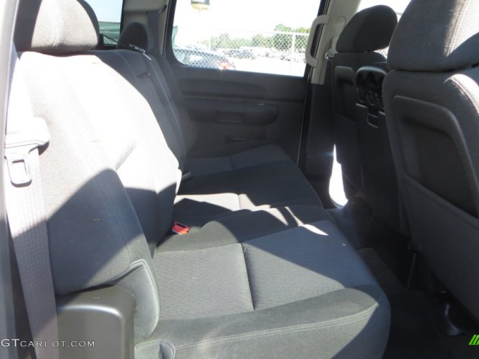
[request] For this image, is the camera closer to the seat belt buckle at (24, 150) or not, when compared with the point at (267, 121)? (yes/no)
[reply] Yes.
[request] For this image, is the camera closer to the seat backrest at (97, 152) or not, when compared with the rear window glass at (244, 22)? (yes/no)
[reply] Yes.
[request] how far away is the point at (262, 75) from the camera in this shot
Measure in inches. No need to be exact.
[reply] Depth: 126in.
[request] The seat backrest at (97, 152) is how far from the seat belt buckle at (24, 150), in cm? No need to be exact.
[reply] I'd say 15cm.
